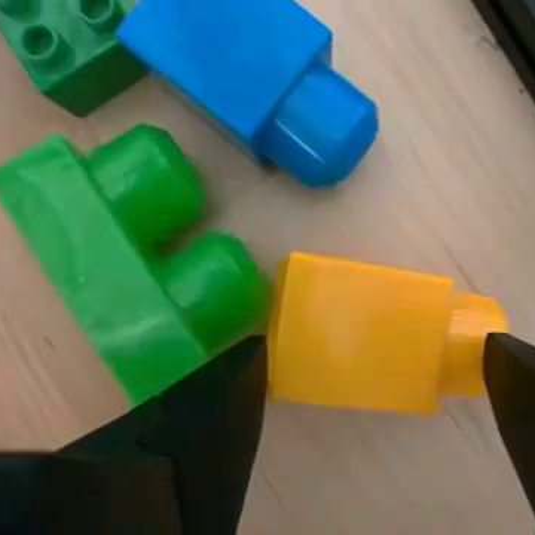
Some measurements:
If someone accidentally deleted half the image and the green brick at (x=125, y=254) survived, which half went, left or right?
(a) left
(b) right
b

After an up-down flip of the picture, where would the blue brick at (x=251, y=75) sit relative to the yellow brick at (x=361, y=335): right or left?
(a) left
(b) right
a

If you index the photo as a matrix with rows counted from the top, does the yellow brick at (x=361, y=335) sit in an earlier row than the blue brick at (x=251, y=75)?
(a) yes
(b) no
b

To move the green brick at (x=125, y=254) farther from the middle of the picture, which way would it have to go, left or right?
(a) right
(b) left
b

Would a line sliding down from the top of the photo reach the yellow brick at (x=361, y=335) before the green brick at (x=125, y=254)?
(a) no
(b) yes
a

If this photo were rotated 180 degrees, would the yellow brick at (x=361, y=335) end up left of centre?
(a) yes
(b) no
a

